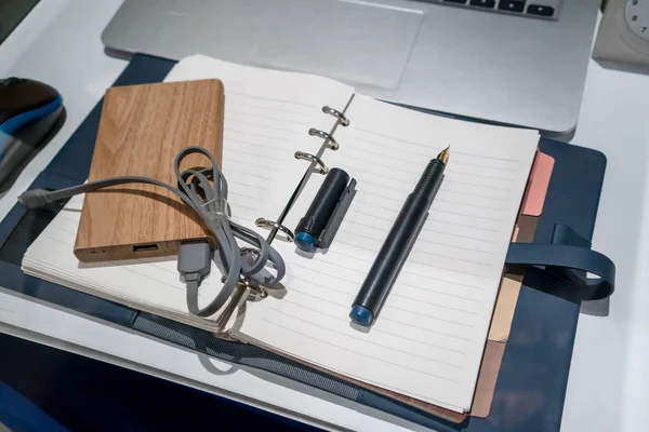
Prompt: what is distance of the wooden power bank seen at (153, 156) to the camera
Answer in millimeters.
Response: About 617 mm

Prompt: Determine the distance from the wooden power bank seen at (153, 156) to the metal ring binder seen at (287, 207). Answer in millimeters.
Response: About 94 mm

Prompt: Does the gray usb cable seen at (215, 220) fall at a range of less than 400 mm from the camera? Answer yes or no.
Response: No

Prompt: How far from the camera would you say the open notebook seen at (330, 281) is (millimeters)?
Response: About 573 mm

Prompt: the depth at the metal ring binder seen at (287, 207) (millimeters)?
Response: About 597 mm

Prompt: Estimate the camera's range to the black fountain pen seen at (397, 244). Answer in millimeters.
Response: About 569 mm

